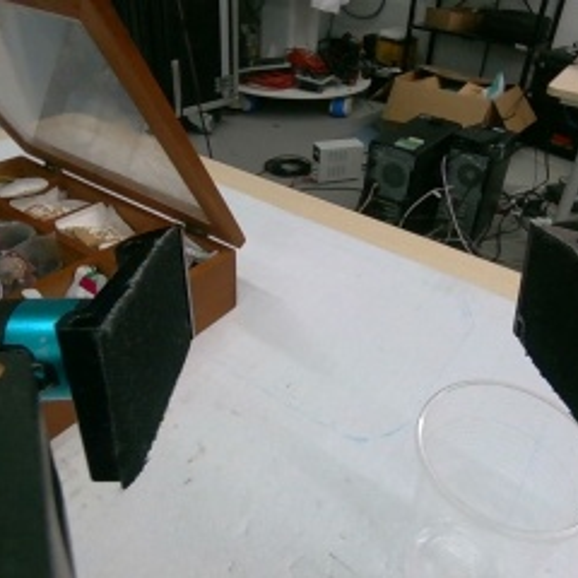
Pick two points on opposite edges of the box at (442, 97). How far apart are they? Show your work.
Real size ~ 65.9 cm
Edges: (390, 93), (529, 104)
Apparent size = sqrt((529 - 390)**2 + (104 - 93)**2) = 139 px
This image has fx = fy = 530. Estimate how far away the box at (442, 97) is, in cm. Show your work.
Depth = focal length * real size / apparent size = 530 * 65.9 / 139 = 251.3 cm
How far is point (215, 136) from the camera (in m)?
2.62
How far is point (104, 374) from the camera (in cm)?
7.3
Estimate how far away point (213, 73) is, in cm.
258.8
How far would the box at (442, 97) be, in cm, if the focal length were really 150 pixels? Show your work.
Depth = focal length * real size / apparent size = 150 * 65.9 / 139 = 71.1 cm
